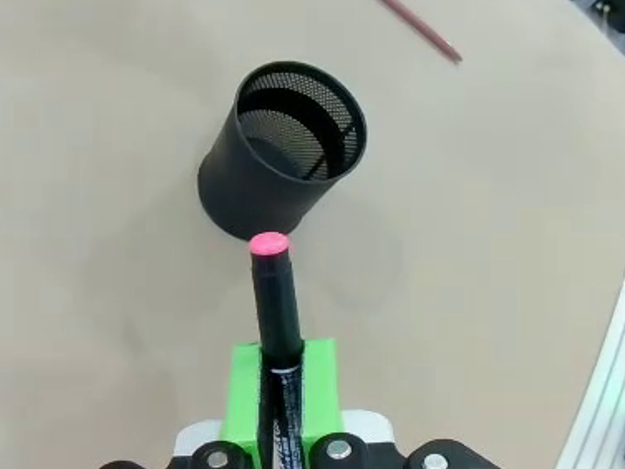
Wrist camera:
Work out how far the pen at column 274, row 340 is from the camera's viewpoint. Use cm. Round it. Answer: 14 cm
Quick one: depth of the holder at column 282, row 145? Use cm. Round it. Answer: 42 cm
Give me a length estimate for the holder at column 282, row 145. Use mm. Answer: 123 mm
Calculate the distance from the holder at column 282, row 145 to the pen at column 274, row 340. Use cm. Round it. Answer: 29 cm
